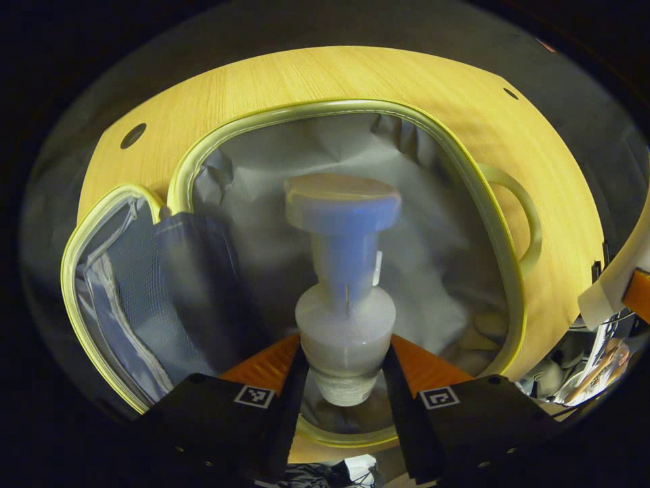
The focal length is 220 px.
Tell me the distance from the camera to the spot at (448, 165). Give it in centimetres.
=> 16.2
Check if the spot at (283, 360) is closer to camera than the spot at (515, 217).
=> yes
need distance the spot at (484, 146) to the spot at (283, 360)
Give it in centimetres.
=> 37.6
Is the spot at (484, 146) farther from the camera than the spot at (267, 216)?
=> yes
